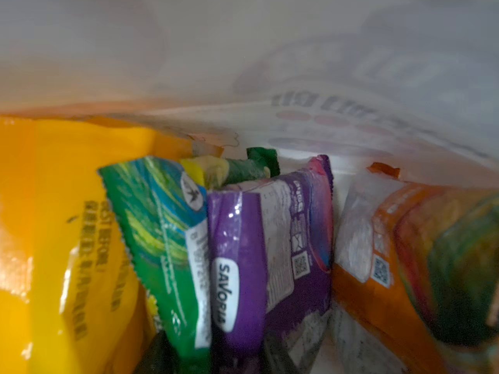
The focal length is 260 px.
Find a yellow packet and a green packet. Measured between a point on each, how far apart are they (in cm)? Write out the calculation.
Yellow packet: at (61, 273), depth ≈ 7.1 cm
Green packet: at (156, 199), depth ≈ 7.4 cm
Gap in the image plane ≈ 3.1 cm
Depth gap = 7.4 - 7.1 = 0.3 cm
Distance = √(gap in the image plane² + depth gap²) = √(3.1² + 0.3²) = 3.1 cm
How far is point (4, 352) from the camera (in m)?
0.070
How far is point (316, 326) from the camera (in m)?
0.157
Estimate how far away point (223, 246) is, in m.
0.081
